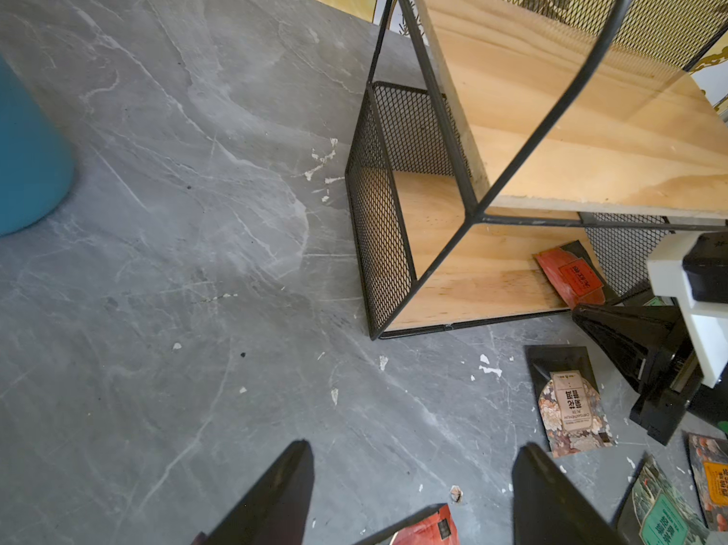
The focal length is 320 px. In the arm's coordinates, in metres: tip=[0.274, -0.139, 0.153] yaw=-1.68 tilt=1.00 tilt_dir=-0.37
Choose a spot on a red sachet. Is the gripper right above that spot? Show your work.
Red sachet: pixel (424, 543)
Where the gripper would land: (328, 458)
Gap right in the picture ≈ 0.068 m
Gap up in the picture ≈ -0.047 m
Picture right, in the arm's axes = (cos(yaw), sin(yaw)) = (cos(-1.68), sin(-1.68)) = (-0.109, -0.994)
Picture up, in the arm's axes = (-sin(yaw), cos(yaw)) = (0.994, -0.109)
Move = gap right * picture right + gap up * picture up = 0.068 * (-0.109, -0.994) + (-0.047) * (0.994, -0.109) = (-0.054, -0.062) m
New position = tip + move = (0.274, -0.139) + (-0.054, -0.062) = (0.220, -0.201) m
Length of the move = sqrt((-0.054)^2 + (-0.062)^2) = 0.082 m
Lined up (within 0.02 m)? 0.082 >= 0.02, so no
